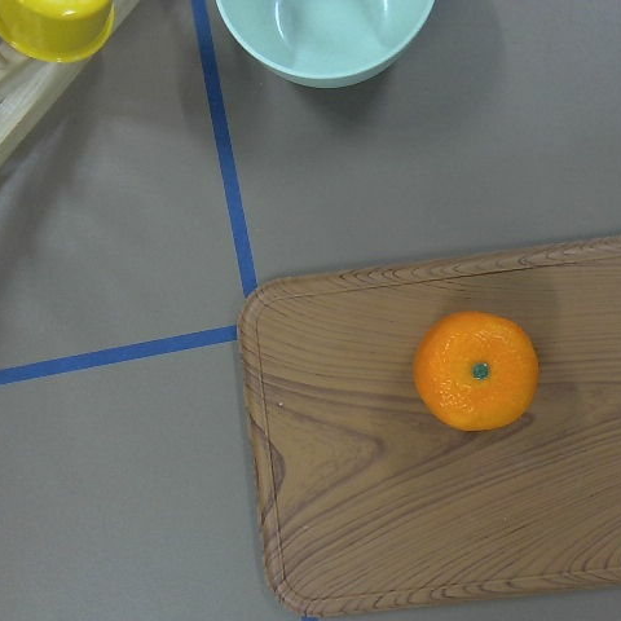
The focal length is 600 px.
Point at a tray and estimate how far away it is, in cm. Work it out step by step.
Pixel: (391, 510)
Opposite edges: (470, 257), (509, 594)
Size in the image = √((509 − 470)² + (594 − 257)²) = 339 px
True size ≈ 20.8 cm
Distance = focal length × true size ÷ size in the image = 600 × 20.8 ÷ 339 = 36.8 cm
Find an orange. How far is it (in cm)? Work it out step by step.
Pixel: (474, 365)
Opposite edges: (413, 370), (537, 370)
Size in the image = 537 − 413 = 124 px
True size ≈ 6.9 cm
Distance = focal length × true size ÷ size in the image = 600 × 6.9 ÷ 124 = 33.4 cm
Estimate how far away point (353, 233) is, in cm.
39.8
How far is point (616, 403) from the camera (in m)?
0.37
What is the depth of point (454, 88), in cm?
40.3
